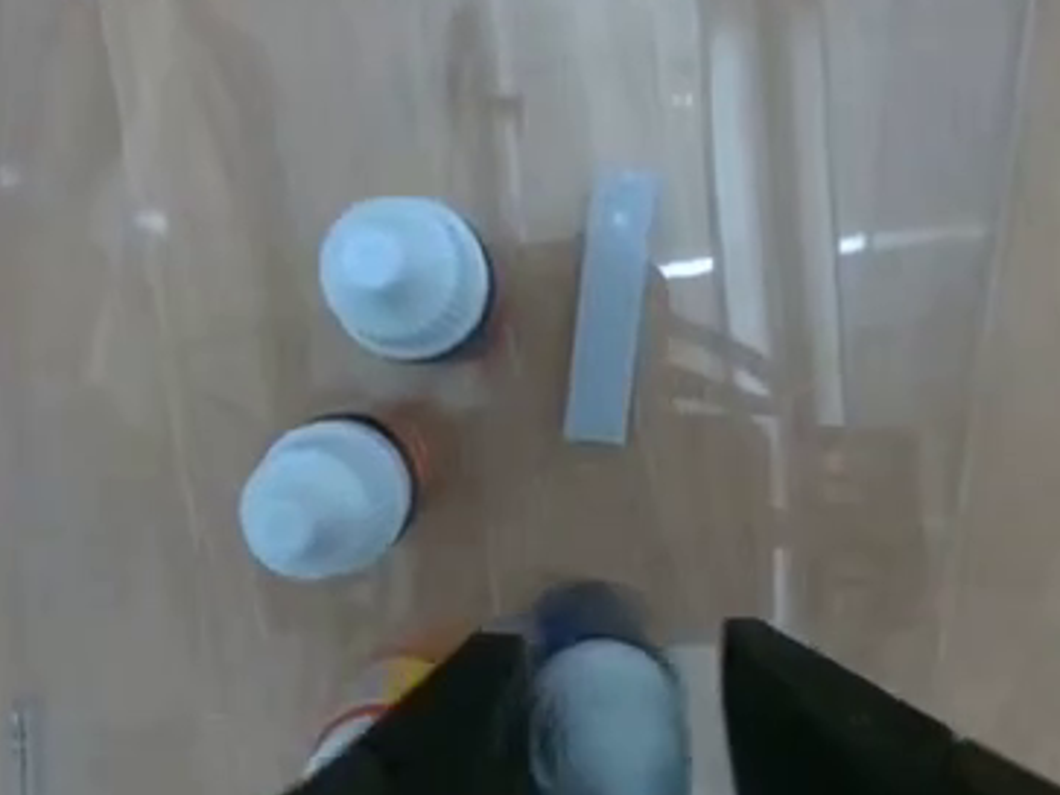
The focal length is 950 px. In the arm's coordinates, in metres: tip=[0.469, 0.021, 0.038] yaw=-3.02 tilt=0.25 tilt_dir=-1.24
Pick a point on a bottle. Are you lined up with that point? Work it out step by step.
Bottle: at (407, 284)
Going straight down, the gripper lands at: (614, 592)
Offset right in the picture ≈ -0.024 m
Offset up in the picture ≈ 0.041 m
Picture right, in the arm's axes = (cos(yaw), sin(yaw)) = (cos(-3.02), sin(-3.02)) = (-0.993, -0.121)
Picture up, in the arm's axes = (-sin(yaw), cos(yaw)) = (0.121, -0.993)
Move = offset right * picture right + offset up * picture up = -0.024 * (-0.993, -0.121) + 0.041 * (0.121, -0.993) = (0.029, -0.038) m
New position = tip + move = (0.469, 0.021) + (0.029, -0.038) = (0.498, -0.017) m
Distance to move = sqrt(0.029^2 + (-0.038)^2) = 0.048 m
Lined up (within 0.02 m)? 0.048 >= 0.02, so no
